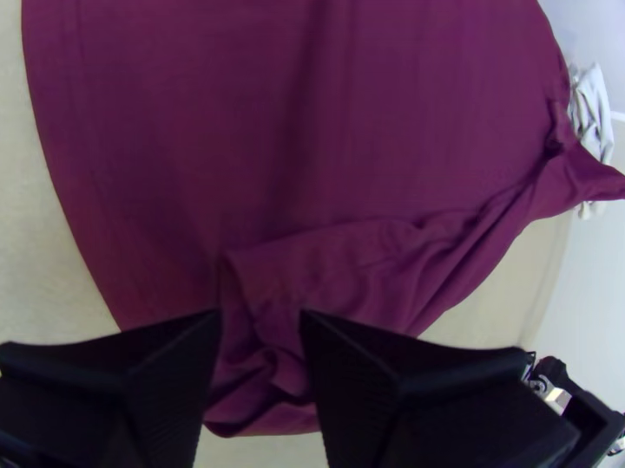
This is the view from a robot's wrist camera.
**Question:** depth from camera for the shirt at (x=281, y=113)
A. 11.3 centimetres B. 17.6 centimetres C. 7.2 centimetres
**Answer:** A

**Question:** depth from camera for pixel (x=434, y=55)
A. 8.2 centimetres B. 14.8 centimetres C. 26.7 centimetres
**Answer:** B

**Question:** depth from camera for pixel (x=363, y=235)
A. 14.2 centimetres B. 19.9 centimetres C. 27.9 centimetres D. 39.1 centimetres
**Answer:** A

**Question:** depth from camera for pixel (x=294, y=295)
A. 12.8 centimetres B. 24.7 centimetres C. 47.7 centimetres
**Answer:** A

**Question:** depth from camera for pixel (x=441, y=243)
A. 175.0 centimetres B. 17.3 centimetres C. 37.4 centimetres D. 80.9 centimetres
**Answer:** B

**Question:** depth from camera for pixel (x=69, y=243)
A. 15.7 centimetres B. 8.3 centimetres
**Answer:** B

